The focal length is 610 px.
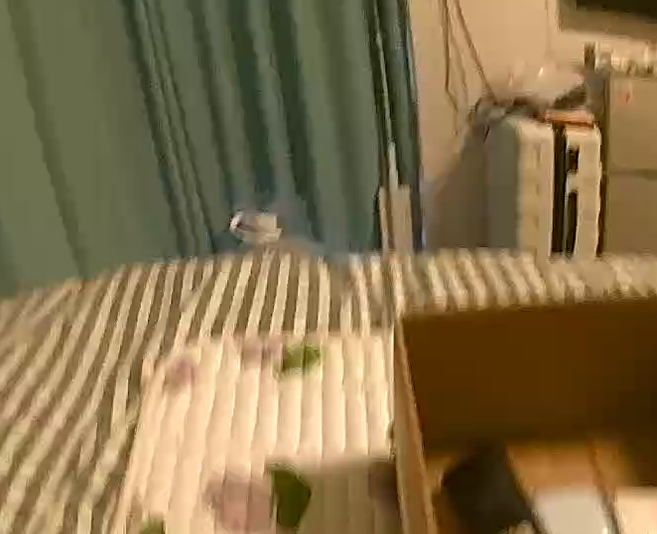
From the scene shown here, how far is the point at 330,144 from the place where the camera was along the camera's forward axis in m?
2.180

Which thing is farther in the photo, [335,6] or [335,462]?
[335,6]

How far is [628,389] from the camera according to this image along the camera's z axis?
1.133 ft

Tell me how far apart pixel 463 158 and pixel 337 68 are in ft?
1.750

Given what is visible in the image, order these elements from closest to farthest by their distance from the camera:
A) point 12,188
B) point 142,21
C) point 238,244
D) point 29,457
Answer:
point 29,457, point 12,188, point 238,244, point 142,21

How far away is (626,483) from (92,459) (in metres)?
0.326

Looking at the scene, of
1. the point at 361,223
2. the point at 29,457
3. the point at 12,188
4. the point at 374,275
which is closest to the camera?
the point at 29,457

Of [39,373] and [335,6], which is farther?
[335,6]

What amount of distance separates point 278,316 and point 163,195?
180.9 cm

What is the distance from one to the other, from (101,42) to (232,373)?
169.6 cm

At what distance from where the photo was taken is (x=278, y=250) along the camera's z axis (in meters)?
1.587

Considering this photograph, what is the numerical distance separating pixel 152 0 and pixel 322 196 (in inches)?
37.44

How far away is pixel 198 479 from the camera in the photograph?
333 mm

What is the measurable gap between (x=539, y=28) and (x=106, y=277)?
1826 millimetres

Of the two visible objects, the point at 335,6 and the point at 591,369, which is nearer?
the point at 591,369

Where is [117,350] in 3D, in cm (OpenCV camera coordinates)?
(-16.6, 6.1, 46.0)

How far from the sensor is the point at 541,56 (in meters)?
1.938

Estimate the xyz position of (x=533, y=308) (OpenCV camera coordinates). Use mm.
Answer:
(108, 18, 313)

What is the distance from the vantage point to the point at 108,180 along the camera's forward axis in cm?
173.8

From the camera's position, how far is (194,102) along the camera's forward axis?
6.987 ft

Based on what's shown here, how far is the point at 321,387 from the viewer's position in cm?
41.8

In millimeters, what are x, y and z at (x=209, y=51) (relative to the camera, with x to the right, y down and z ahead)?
(-398, -794, 2074)

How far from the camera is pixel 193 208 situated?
2.250 m
